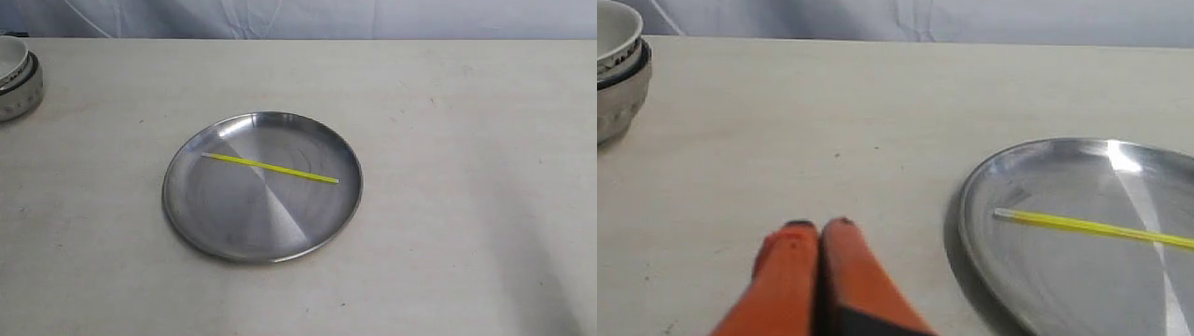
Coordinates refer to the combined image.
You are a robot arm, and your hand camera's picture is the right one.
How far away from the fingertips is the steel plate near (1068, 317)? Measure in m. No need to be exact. 0.31
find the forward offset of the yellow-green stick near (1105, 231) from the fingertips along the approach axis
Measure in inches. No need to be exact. 11
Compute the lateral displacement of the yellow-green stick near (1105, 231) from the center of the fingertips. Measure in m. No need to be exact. right by 0.20
